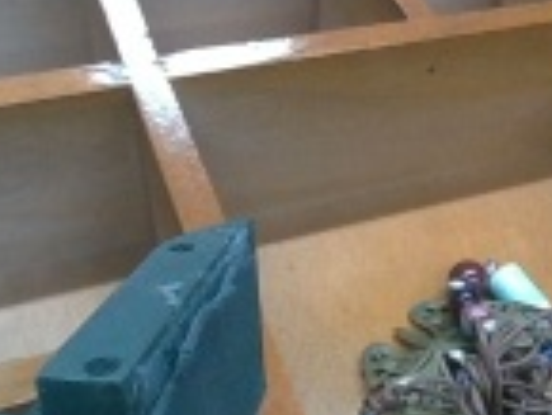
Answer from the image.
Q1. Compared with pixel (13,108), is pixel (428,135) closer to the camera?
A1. nope

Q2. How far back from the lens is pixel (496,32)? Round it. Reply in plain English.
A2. Close to 19 cm.

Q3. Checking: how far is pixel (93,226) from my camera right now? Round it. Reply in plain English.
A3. Roughly 20 cm from the viewpoint.

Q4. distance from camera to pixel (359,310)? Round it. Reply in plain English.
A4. 20 cm or so.

